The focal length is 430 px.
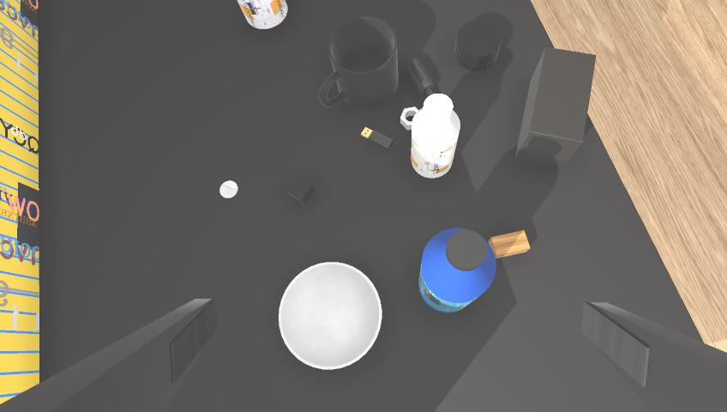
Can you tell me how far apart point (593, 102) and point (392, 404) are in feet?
3.635

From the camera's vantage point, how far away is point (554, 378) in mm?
466

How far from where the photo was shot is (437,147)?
1.537ft

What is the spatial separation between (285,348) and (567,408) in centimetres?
31.6

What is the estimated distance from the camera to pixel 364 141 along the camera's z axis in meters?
0.580

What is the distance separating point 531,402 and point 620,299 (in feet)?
0.503

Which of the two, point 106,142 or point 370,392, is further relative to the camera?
point 106,142

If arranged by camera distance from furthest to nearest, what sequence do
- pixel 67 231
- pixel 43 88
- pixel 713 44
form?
pixel 713 44 → pixel 43 88 → pixel 67 231

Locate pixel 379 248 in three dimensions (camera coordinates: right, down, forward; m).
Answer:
(0.020, 0.052, 0.531)

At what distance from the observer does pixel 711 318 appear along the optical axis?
1.023m

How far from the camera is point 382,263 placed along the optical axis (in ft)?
1.721

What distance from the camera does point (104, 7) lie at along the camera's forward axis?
0.704 m

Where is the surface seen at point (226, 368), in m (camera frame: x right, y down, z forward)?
(-0.160, 0.191, 0.504)

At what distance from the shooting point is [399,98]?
59.5 centimetres

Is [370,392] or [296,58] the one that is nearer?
[370,392]

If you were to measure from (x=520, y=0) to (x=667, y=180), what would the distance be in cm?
80.4

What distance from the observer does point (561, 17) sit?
1.330m
